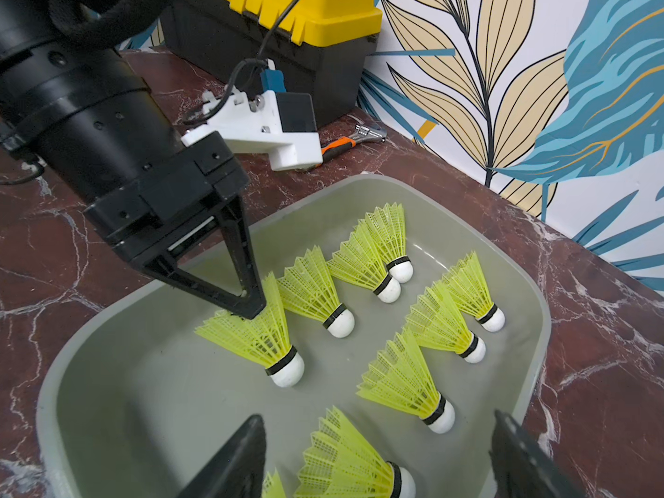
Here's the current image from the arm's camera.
Q: What lateral offset separates the shuttlecock at (x=266, y=342) from the gripper's fingertips? Tell me briefly.
A: About 8.9cm to the left, I think.
Q: Is the shuttlecock at (x=266, y=342) beyond where the jaws end up after a 30cm advance along their pointing direction? Return a boolean.
A: false
Q: Would a move to the left bring the gripper in line with the box at (x=48, y=411)? Return a boolean.
A: true
Q: How far to go forward till I'm level with the box at (x=48, y=411)? Tell me briefly.
A: 5.2cm more.
